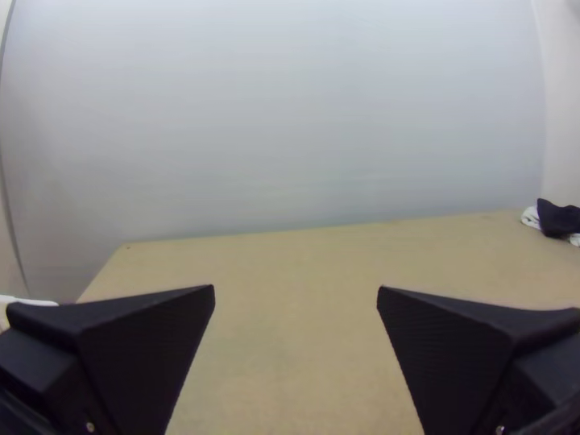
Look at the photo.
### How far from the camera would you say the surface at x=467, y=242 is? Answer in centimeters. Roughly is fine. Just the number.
43

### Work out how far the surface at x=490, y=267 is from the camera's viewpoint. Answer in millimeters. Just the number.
340

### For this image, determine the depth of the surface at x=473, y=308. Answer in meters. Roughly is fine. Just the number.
0.06

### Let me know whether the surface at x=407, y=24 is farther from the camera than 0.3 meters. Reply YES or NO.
YES

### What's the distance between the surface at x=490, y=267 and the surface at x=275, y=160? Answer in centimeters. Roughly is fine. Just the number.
46

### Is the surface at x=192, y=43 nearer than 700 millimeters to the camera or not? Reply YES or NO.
YES

